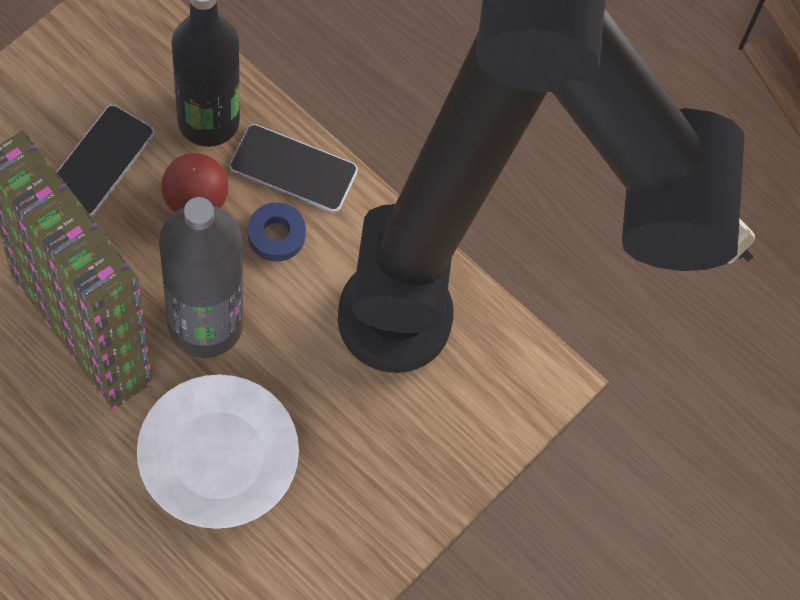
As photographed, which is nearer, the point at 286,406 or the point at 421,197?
the point at 421,197

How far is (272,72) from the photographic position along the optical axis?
3479 millimetres

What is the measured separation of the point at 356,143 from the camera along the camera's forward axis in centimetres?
343.8

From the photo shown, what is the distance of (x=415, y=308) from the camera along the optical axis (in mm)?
2167

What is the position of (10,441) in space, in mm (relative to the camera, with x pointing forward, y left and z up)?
(2265, 441, -160)

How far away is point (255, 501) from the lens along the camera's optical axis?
224.4 centimetres

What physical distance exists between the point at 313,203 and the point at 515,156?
1.10m

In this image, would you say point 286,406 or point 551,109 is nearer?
point 286,406

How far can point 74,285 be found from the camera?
2.01m

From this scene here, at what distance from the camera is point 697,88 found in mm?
3525

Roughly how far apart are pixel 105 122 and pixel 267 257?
26.3 centimetres

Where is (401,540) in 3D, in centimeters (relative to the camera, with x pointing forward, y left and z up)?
(225.2, -0.2, -27.1)

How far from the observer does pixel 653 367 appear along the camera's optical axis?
10.886 feet

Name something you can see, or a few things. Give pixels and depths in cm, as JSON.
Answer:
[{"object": "bottle", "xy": [206, 75], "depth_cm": 225.8}]

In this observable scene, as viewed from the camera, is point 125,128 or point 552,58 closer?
point 552,58

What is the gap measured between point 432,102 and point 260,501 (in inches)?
54.22

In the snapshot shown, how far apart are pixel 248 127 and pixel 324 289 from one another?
228mm

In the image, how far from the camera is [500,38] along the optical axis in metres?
1.62
